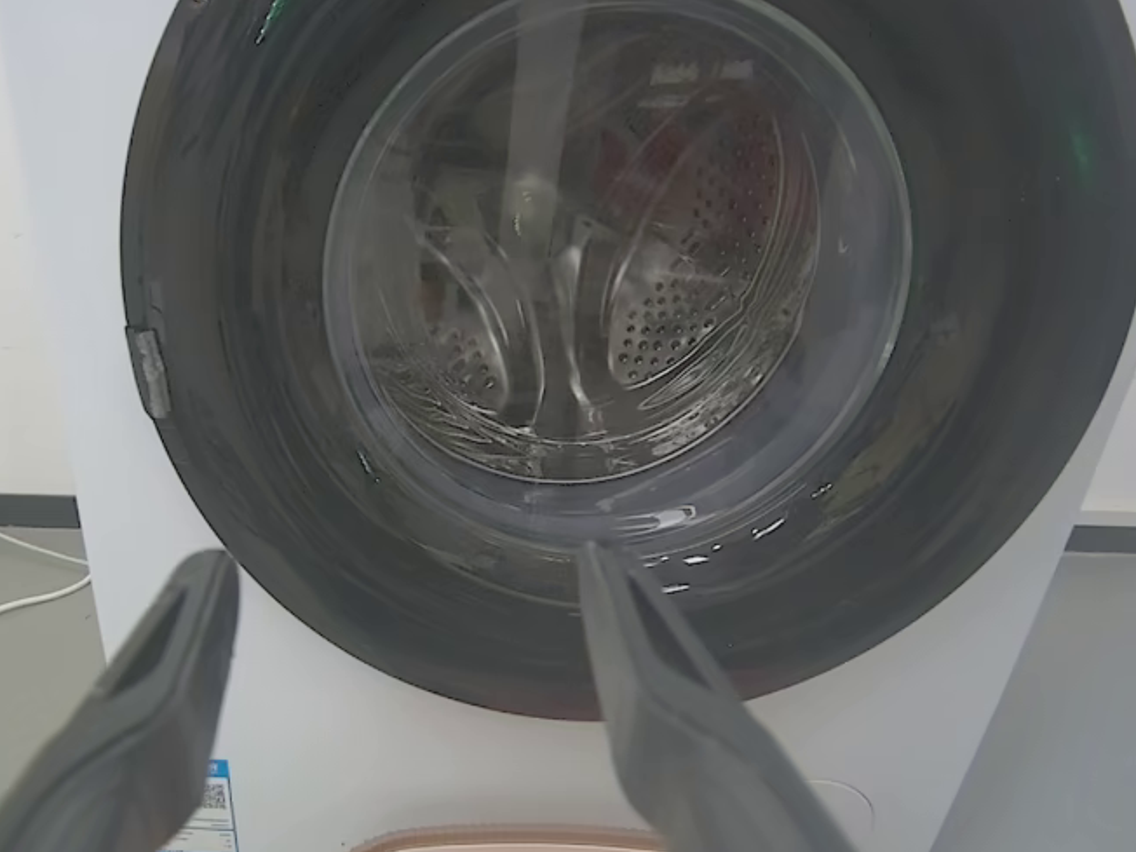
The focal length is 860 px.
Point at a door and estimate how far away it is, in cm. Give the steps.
Pixel: (211, 260)
Edge pixels: (126, 315), (1129, 315)
Span in pixels = 1129 − 126 = 1003 px
Real span ≈ 48.8 cm
Depth = focal length × real span / span in pixels = 860 × 48.8 / 1003 = 41.8 cm
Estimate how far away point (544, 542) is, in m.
0.525
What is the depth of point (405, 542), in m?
0.497
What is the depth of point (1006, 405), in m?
0.426
